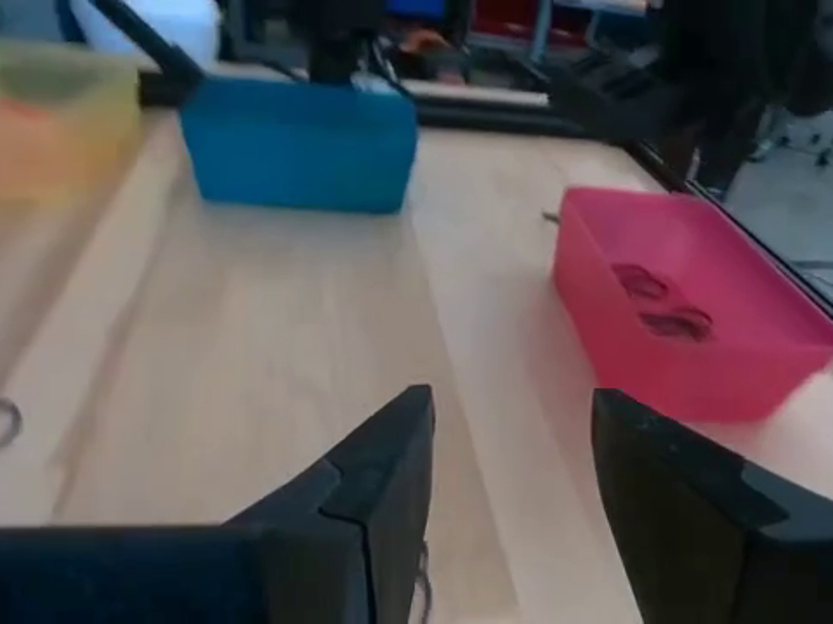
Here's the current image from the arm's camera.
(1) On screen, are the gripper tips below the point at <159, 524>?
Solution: No.
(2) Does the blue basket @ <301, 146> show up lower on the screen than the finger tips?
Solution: No.
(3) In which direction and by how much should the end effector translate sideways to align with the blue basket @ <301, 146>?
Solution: Left by 5.3 in.
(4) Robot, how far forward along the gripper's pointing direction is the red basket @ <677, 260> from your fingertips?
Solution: 14.0 in.
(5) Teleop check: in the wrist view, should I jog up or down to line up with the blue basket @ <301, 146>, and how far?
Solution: Up by 1.0 in.
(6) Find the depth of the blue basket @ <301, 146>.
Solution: 17.1 in.
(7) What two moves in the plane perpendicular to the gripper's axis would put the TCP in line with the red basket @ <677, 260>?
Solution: Right by 6.6 in and down by 2.6 in.
